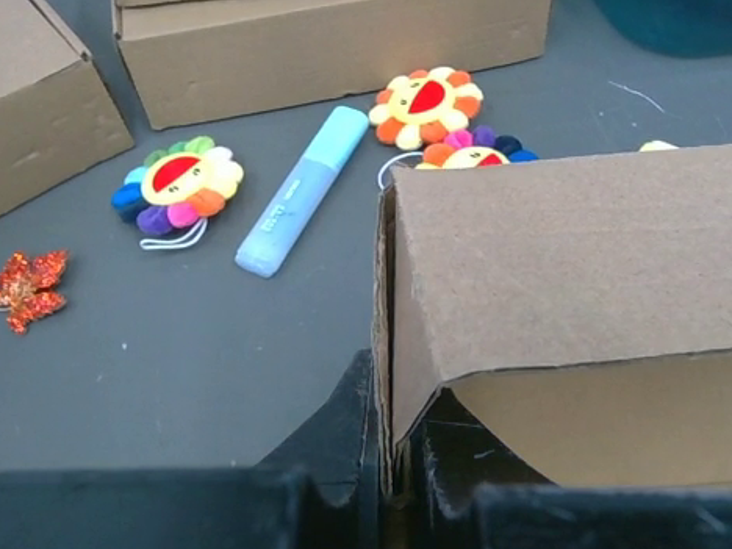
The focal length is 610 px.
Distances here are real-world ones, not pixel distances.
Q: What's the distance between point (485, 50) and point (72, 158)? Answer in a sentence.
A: In the real scene, point (485, 50) and point (72, 158) are separated by 260 mm, point to point.
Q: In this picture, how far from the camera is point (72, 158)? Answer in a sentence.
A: Point (72, 158) sits 361 mm from the camera.
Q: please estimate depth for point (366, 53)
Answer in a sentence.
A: From the lens, point (366, 53) is about 376 mm away.
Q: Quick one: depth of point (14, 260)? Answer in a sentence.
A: The depth of point (14, 260) is 329 mm.
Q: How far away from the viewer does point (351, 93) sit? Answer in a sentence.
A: Seen from the camera, point (351, 93) lies at a depth of 393 mm.
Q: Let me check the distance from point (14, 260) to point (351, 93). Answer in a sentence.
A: Between point (14, 260) and point (351, 93), the distance is 216 mm.
